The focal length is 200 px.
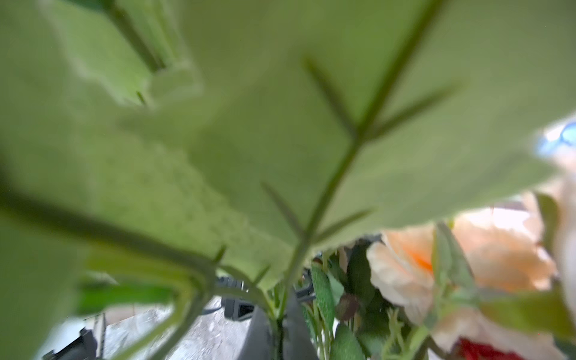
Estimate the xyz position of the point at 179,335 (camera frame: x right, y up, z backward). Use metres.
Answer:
(-0.034, -0.054, -0.073)

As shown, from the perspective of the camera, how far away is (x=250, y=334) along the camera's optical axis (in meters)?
0.062

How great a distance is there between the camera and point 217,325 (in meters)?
0.572

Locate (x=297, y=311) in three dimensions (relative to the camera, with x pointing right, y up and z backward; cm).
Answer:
(0.8, -4.5, -7.1)

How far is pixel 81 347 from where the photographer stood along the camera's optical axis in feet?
1.133

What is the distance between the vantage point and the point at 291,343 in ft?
0.194

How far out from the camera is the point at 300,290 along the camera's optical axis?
16.9 centimetres

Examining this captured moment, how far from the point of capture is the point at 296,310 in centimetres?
7.1

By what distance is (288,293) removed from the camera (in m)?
0.079

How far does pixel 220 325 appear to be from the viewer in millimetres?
572

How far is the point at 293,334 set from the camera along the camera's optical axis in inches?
2.43
